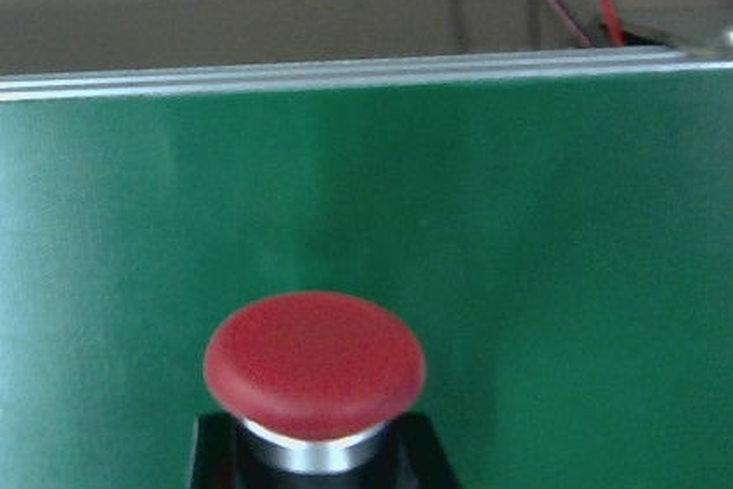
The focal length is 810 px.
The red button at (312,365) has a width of 4 centimeters.
